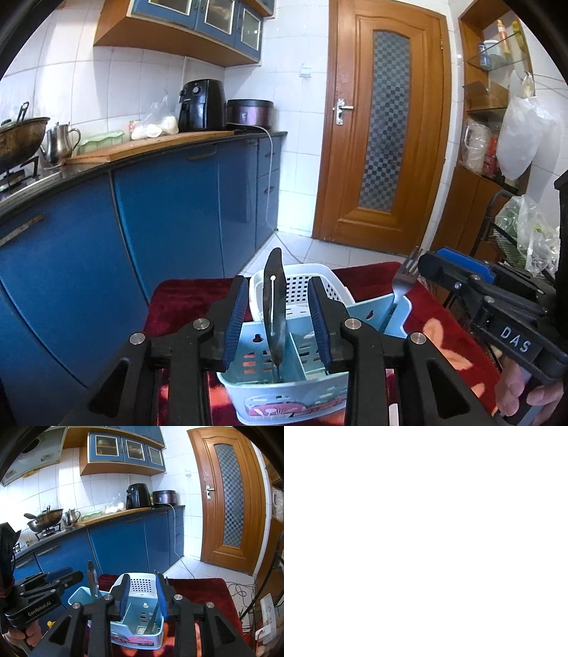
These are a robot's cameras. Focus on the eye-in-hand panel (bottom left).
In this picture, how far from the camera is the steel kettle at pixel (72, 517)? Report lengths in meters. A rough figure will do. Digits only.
0.82
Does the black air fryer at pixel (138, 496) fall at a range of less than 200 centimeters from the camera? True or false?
true
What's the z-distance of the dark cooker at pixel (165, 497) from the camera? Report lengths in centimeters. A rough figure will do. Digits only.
121
